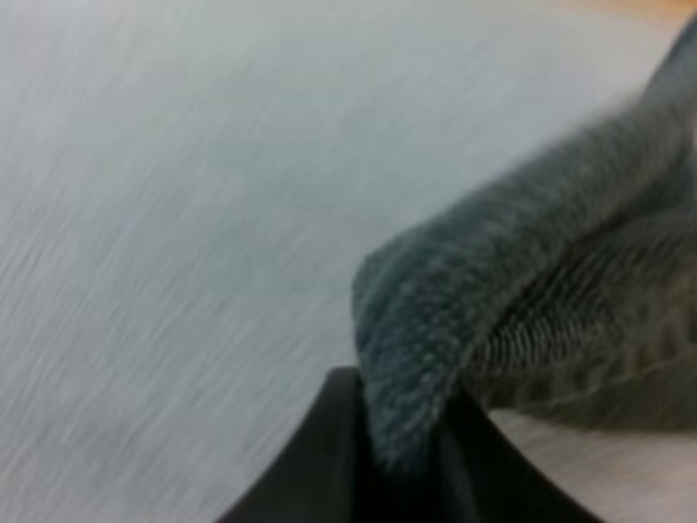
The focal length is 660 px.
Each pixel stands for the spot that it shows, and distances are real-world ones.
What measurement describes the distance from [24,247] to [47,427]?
0.111 m

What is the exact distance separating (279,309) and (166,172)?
11.9cm

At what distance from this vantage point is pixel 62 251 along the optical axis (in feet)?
1.306

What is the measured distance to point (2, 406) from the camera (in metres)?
0.366

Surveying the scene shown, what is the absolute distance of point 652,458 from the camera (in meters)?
0.329

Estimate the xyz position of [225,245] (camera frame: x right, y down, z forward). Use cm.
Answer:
(-7.7, -1.5, 39.2)

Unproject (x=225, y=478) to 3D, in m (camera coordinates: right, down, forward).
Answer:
(-0.067, 0.106, 0.343)

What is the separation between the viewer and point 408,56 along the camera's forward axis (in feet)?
1.434

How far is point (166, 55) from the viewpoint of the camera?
450mm

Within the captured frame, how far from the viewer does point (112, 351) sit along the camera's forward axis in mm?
372

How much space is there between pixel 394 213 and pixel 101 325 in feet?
0.590

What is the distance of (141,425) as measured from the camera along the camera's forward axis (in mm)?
356

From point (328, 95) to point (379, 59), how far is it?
43 millimetres

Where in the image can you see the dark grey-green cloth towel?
(490, 305)

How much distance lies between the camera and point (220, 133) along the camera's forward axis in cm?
42.3
